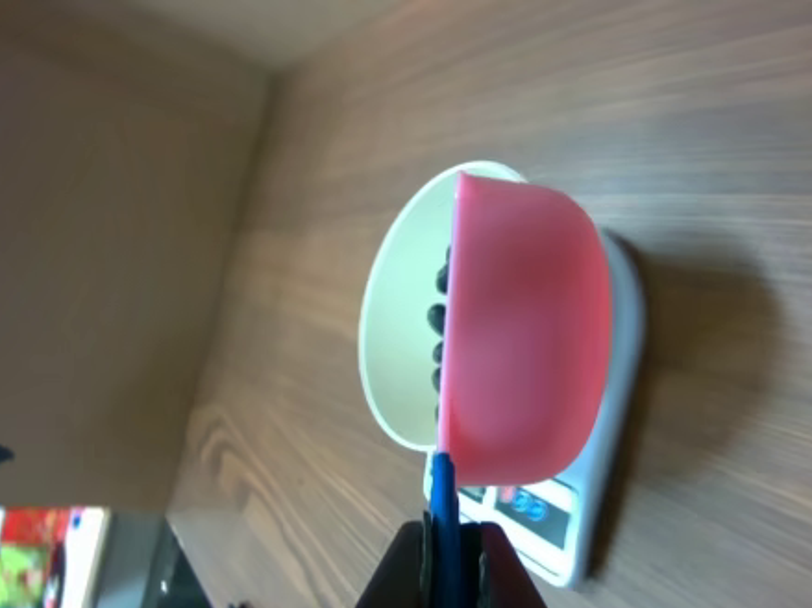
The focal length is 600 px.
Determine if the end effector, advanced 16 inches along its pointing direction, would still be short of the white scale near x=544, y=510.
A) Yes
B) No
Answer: B
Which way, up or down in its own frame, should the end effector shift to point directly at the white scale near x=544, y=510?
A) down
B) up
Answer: A
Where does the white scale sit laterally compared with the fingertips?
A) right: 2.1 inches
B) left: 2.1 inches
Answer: A
